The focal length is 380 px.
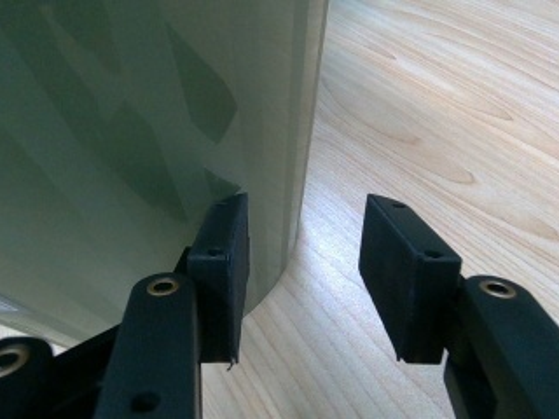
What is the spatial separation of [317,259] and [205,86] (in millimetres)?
126

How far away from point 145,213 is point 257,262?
0.064m

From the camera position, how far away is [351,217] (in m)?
0.211

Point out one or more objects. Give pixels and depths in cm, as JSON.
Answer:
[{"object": "bucket wall", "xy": [100, 131], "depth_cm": 8.2}]

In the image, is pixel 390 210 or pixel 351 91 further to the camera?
pixel 351 91

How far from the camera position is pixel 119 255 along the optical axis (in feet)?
0.380

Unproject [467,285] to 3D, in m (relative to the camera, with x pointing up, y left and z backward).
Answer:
(-0.014, -0.034, -0.070)

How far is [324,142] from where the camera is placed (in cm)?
24.8

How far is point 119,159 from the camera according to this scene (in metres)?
0.090

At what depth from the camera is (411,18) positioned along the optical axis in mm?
335

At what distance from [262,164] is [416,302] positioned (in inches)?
2.37

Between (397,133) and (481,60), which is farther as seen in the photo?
(481,60)

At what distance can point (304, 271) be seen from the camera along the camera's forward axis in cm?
19.3

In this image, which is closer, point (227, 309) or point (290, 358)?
point (227, 309)

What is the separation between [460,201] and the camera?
0.214 meters

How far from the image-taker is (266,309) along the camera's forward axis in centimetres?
18.1

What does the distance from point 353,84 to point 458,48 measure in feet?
0.315

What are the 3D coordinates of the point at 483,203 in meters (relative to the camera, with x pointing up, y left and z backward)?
(0.003, -0.112, -0.212)
